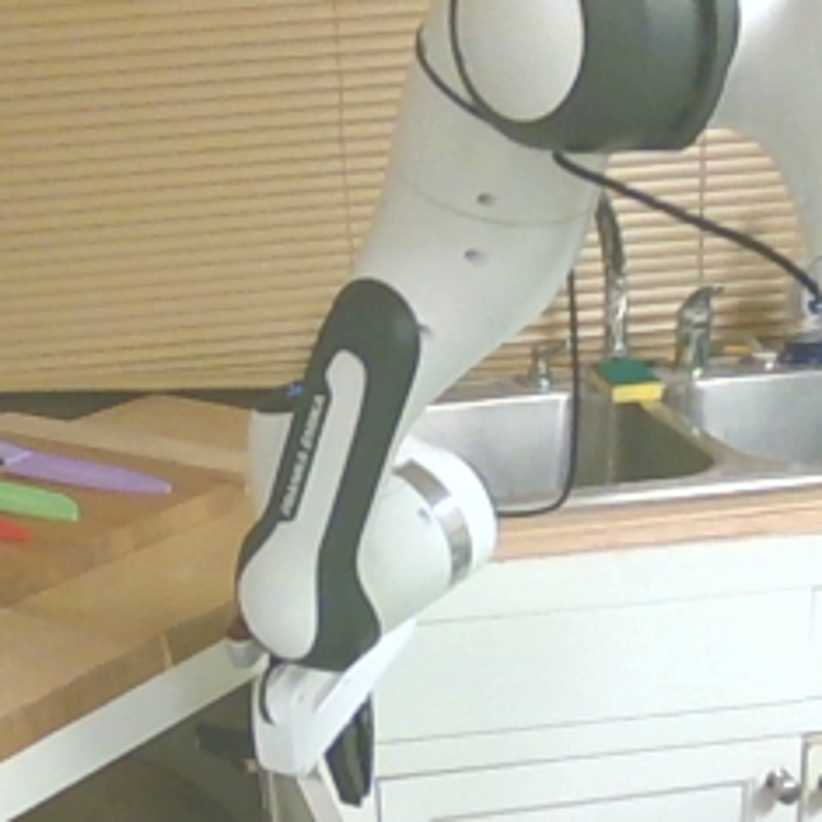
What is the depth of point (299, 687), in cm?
94.5
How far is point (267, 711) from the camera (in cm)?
94.2
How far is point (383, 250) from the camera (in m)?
0.720
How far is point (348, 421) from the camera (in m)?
0.743
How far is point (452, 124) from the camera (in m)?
0.664
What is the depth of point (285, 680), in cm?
94.3
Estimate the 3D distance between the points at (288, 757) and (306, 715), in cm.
3.2
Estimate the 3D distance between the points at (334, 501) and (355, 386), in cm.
7.1
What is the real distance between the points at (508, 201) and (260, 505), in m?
0.313
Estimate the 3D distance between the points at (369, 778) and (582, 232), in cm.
51.0
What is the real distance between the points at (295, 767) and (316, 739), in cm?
3.0
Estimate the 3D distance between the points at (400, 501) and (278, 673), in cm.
17.0
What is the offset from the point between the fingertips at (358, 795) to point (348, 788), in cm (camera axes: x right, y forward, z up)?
-0.9, -1.5, 0.8
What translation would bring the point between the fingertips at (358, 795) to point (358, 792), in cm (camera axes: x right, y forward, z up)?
-0.1, -1.9, 0.6
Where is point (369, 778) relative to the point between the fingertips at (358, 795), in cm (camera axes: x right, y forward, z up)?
0.8, -1.2, 1.6
